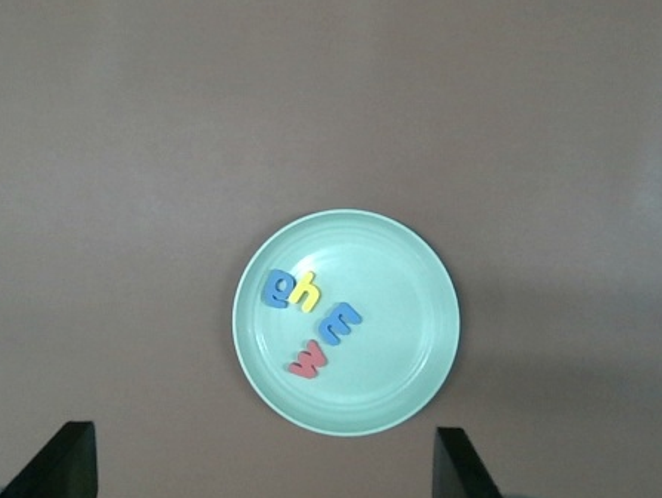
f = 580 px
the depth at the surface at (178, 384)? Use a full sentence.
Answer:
Relative to the camera, the surface at (178, 384) sits at a depth of 53.8 cm.
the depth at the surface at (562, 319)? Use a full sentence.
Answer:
Relative to the camera, the surface at (562, 319) sits at a depth of 52.8 cm.
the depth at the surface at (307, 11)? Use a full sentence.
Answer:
Relative to the camera, the surface at (307, 11) sits at a depth of 53.4 cm.
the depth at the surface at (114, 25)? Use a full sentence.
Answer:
Relative to the camera, the surface at (114, 25) sits at a depth of 53.9 cm.
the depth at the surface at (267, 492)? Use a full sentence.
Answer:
Relative to the camera, the surface at (267, 492) sits at a depth of 53.7 cm.
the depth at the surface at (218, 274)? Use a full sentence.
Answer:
Relative to the camera, the surface at (218, 274) sits at a depth of 53.7 cm.
